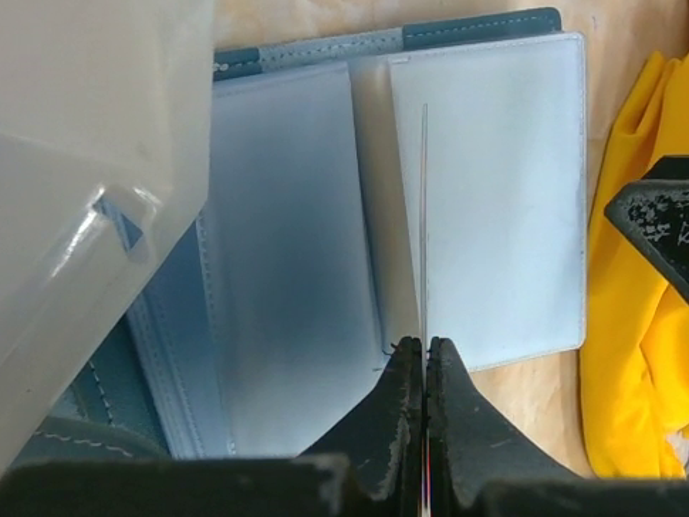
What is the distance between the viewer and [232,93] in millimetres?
132

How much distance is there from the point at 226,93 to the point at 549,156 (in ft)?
0.29

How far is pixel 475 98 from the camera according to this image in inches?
6.12

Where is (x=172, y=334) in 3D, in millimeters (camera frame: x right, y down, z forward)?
(-35, 16, 132)

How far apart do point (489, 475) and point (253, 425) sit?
0.09 m

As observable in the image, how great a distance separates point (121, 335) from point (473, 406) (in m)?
0.07

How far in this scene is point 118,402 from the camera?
0.430 ft

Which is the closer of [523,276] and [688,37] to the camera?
[523,276]

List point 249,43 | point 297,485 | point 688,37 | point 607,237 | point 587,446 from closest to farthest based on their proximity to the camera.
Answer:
point 297,485 → point 249,43 → point 607,237 → point 587,446 → point 688,37

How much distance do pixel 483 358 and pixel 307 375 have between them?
0.06 m

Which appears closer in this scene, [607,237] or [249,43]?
[249,43]

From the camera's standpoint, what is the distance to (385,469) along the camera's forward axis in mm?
75

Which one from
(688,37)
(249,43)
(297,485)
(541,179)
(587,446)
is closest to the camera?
(297,485)

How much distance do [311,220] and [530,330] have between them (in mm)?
78

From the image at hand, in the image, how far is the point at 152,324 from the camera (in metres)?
0.13

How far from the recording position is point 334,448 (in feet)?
0.28

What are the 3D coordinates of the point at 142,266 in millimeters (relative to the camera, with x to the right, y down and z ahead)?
(-31, 1, 100)

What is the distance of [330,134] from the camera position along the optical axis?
0.479 feet

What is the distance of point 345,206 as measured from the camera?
153 millimetres

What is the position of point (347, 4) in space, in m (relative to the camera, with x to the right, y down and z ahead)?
(0.001, -0.066, 0.162)

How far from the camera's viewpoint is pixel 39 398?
0.293ft

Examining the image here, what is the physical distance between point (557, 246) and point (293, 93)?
0.288 ft

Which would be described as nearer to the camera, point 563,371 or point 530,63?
point 530,63
